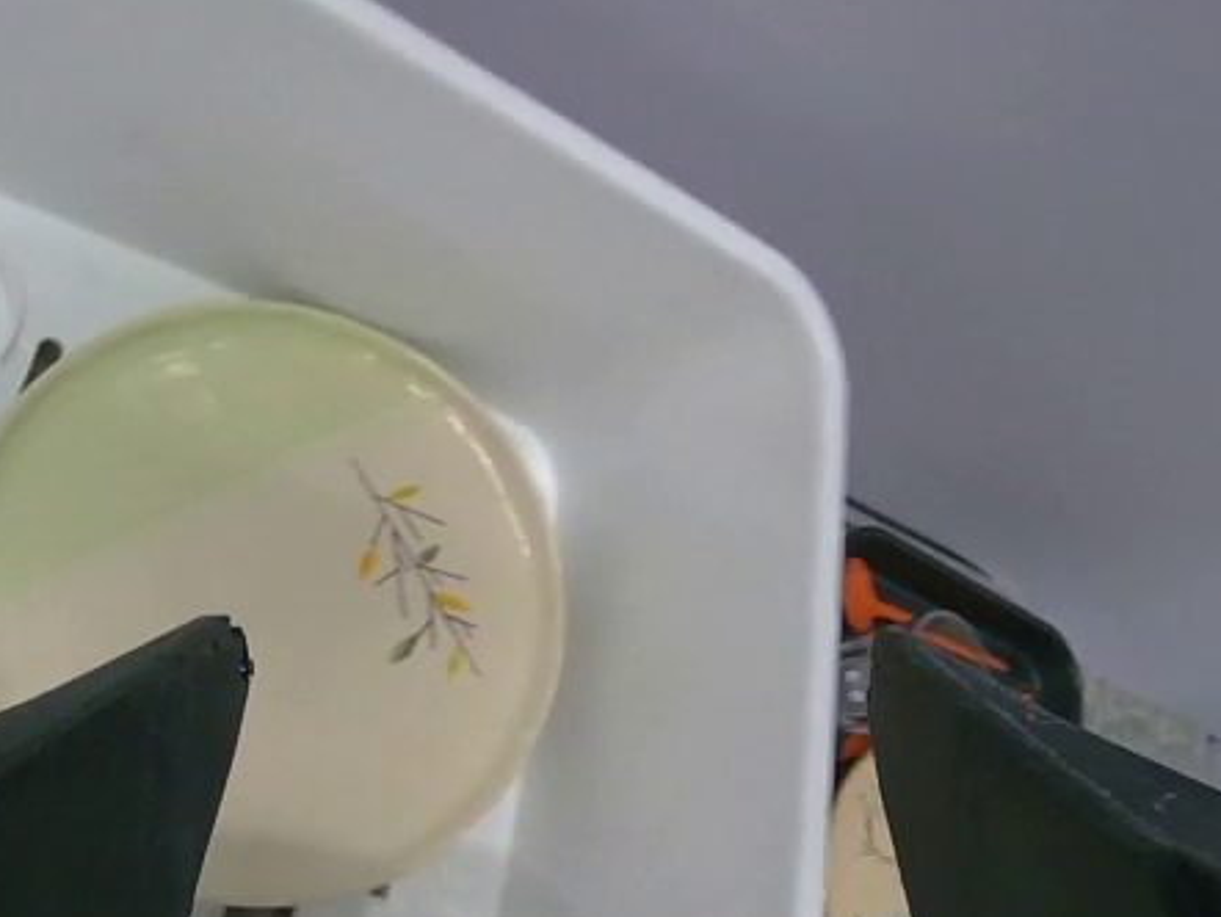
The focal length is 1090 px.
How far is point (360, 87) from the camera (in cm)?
30.7
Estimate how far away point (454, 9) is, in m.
0.331
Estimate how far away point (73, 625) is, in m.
0.342
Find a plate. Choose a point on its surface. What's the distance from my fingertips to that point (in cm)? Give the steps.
Where the fingertips would meet: at (555, 649), depth: about 14.9 cm
Plate: at (266, 465), depth: about 38.7 cm
Forward = object depth - fingertip depth = 38.7 - 14.9 = 23.8 cm
Right of the fingertips: about -11.3 cm
Down from the fingertips: about -3.8 cm
Straight-line distance = sqrt(forward^2 + right^2 + down^2) = sqrt(23.8^2 + (-11.3)^2 + (-3.8)^2) = 26.6 cm
